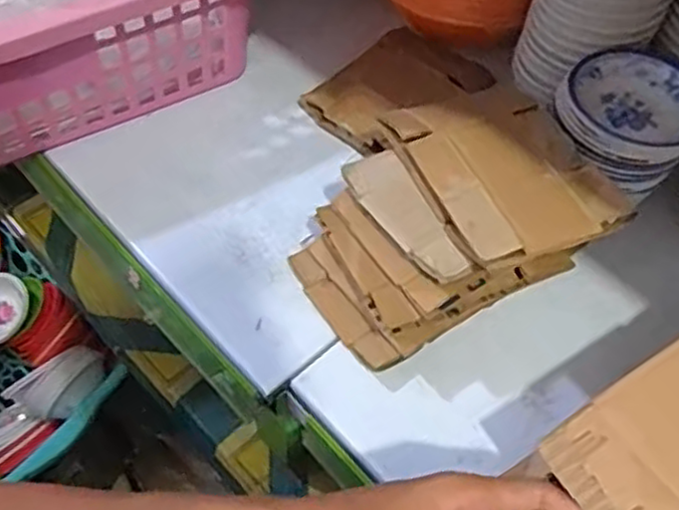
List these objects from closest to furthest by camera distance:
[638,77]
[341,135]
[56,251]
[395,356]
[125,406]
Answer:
1. [395,356]
2. [638,77]
3. [341,135]
4. [56,251]
5. [125,406]

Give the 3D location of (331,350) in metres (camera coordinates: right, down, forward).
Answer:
(-0.007, 0.062, 0.472)

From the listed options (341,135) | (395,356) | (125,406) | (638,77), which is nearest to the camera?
(395,356)

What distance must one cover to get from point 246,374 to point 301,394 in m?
0.038

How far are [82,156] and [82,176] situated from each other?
2.6cm

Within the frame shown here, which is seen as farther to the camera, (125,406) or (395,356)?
(125,406)

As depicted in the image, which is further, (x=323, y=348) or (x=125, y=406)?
(x=125, y=406)

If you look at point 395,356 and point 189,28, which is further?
point 189,28

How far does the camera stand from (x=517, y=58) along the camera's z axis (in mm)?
574

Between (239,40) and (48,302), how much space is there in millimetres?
430

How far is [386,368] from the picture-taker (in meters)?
0.463

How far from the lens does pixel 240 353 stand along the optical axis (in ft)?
1.520

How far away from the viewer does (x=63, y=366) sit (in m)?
0.712

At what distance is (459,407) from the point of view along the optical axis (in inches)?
18.04

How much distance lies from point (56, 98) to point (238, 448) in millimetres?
305

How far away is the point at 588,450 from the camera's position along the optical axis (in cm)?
36.3

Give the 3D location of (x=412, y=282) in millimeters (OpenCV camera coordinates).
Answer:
(42, 16, 425)

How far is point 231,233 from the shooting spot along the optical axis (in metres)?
0.517

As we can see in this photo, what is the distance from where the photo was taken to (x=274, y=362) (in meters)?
0.462

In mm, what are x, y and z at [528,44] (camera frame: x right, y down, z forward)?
(145, -164, 557)

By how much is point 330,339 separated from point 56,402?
382mm

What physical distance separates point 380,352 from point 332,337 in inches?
1.48

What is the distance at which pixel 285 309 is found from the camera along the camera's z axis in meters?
0.483
